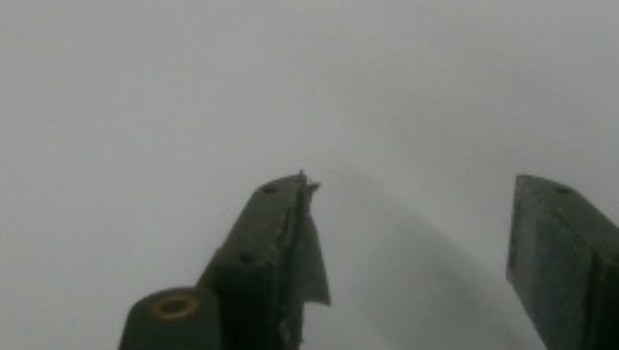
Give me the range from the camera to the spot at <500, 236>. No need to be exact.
13 centimeters

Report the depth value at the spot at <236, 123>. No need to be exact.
15 centimeters

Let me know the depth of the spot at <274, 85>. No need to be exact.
15 centimeters

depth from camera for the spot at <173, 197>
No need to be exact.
15 centimeters

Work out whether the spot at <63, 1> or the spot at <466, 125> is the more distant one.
The spot at <63, 1>

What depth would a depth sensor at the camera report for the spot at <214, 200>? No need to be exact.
14 centimeters

